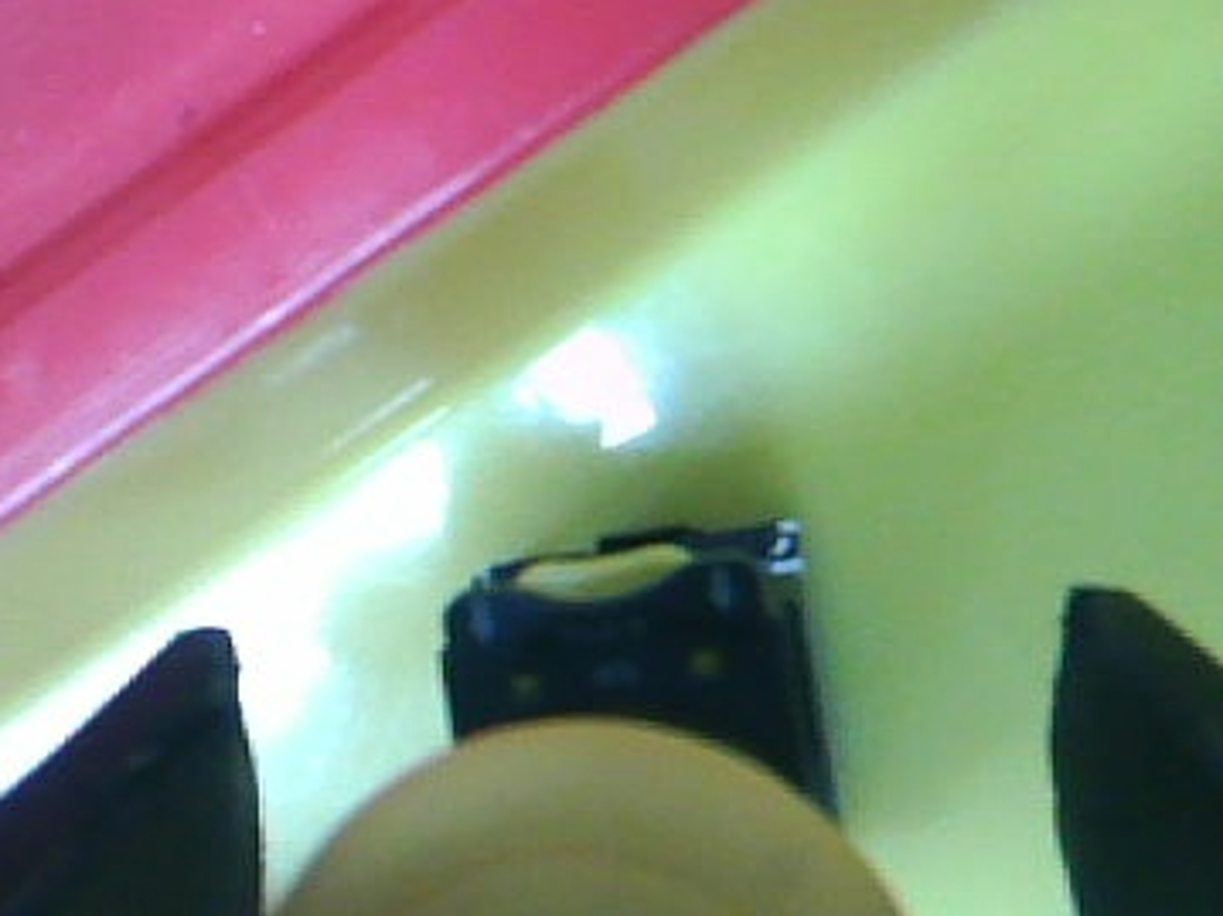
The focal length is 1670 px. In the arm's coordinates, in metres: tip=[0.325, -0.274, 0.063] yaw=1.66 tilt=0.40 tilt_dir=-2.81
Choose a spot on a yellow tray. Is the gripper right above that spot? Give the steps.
Yellow tray: at (1211, 219)
Where the gripper would land: (678, 741)
Gap right in the picture ≈ 0.047 m
Gap up in the picture ≈ 0.038 m
Picture right, in the arm's axes = (cos(yaw), sin(yaw)) = (cos(1.66), sin(1.66)) = (-0.089, 0.996)
Picture up, in the arm's axes = (-sin(yaw), cos(yaw)) = (-0.996, -0.089)
Move = gap right × picture right + gap up × picture up = 0.047 × (-0.089, 0.996) + 0.038 × (-0.996, -0.089) = (-0.042, 0.043) m
Target = tip + move = (0.325, -0.274) + (-0.042, 0.043) = (0.283, -0.231) m
Length of the move = √((-0.042)² + 0.043²) = 0.060 m
Lined up (within 0.02 m)? 0.060 ≥ 0.02, so no
